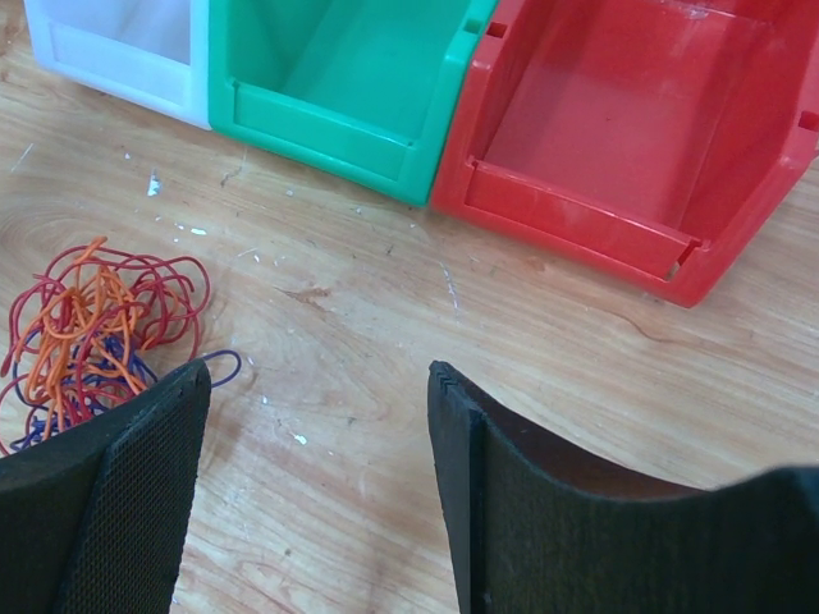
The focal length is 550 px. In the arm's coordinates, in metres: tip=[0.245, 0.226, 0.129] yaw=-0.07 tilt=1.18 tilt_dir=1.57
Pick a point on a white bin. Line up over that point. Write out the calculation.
White bin: at (145, 31)
Spot straight below the gripper: (368, 420)
Gap right in the picture ≈ -0.136 m
Gap up in the picture ≈ 0.240 m
Picture right, in the arm's axes = (cos(yaw), sin(yaw)) = (cos(-0.07), sin(-0.07)) = (0.998, -0.070)
Picture up, in the arm's axes = (-sin(yaw), cos(yaw)) = (0.070, 0.998)
Move = gap right · picture right + gap up · picture up = -0.136 · (0.998, -0.070) + 0.240 · (0.070, 0.998) = (-0.119, 0.249) m
New position = tip + move = (0.245, 0.226) + (-0.119, 0.249) = (0.126, 0.475) m
Length of the move = √((-0.119)² + 0.249²) = 0.276 m
Lined up to begin with (within 0.02 m)? 0.276 ≥ 0.02, so no
